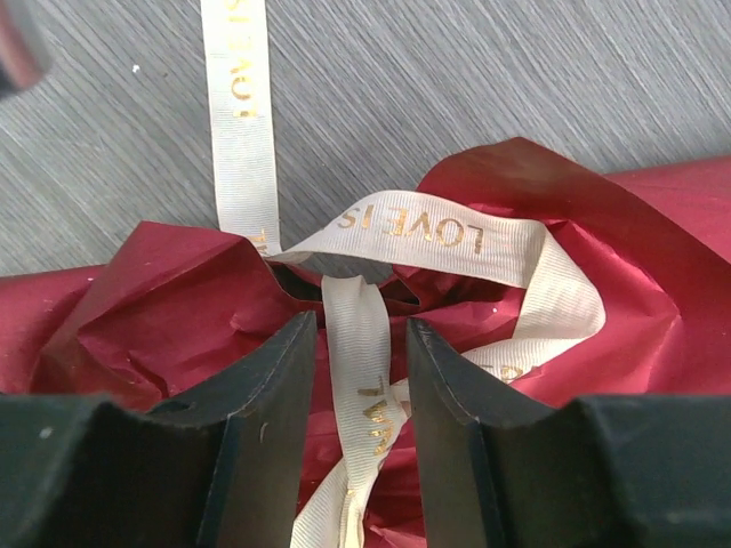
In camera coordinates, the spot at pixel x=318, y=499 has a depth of 15 cm.
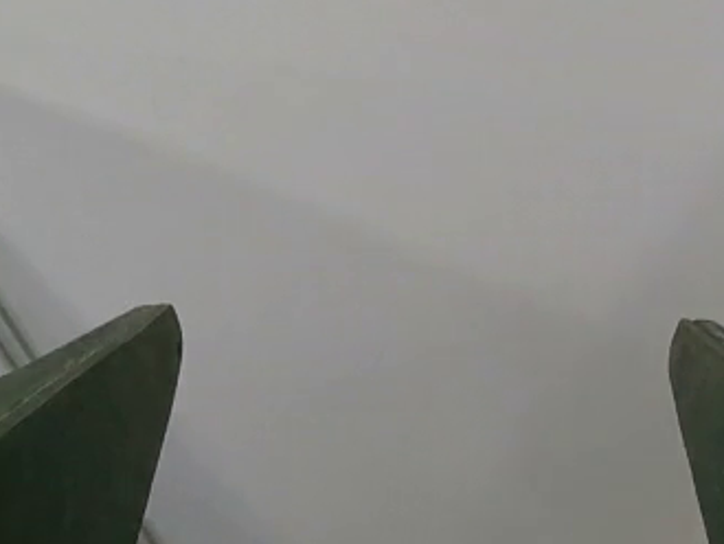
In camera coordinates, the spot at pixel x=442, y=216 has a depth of 74 cm.
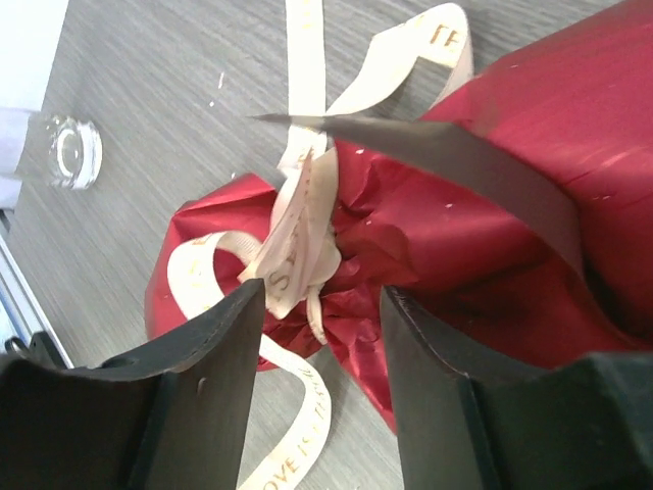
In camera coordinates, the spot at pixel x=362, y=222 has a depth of 15 cm.
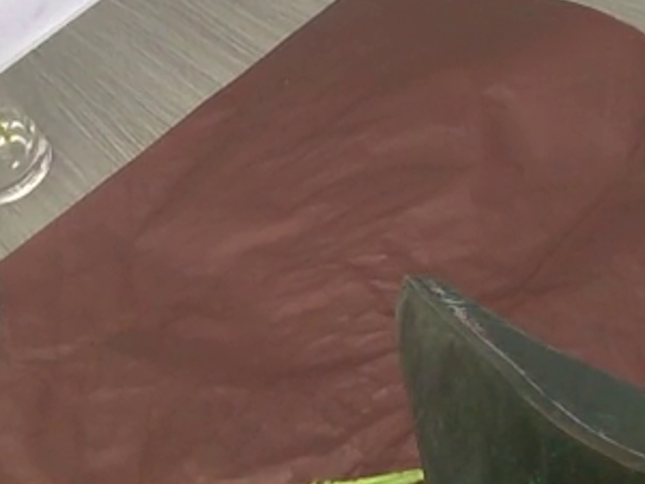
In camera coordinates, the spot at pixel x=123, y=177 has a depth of 57 cm.
